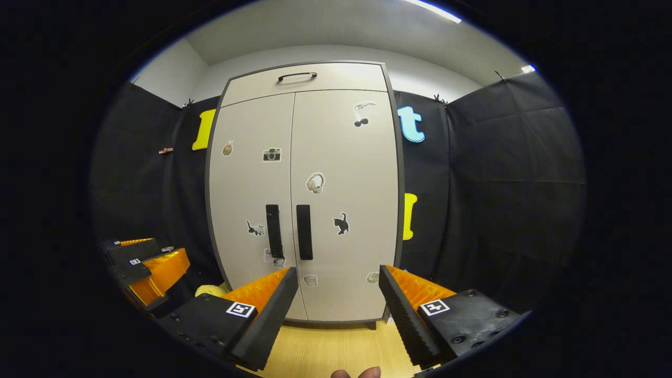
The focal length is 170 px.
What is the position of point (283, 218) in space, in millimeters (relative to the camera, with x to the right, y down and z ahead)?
(-137, 74, 408)

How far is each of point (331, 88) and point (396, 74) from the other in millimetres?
1054

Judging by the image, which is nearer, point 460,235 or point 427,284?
point 427,284

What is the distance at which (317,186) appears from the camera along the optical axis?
39.5 cm

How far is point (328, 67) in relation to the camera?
39.3cm

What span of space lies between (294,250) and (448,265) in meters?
0.908

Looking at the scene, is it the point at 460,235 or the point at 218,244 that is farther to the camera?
the point at 460,235

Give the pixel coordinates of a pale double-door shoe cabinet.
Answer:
(336, 220)

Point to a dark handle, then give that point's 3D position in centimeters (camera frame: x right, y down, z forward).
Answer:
[297,73], at (-12.6, -43.5, 39.9)

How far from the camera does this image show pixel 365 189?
39.2 cm

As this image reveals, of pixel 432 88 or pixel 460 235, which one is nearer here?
pixel 460 235

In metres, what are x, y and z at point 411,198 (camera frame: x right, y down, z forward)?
(0.456, 0.039, 0.960)

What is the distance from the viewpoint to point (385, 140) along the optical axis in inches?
15.20

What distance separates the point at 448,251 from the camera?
785 millimetres

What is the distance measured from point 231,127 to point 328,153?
0.334 metres

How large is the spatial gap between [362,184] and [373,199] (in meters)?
0.048

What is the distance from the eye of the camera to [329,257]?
405 millimetres

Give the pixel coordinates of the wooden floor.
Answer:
(336, 346)

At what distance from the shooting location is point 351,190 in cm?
39.3

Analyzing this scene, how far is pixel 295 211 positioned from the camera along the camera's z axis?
401mm
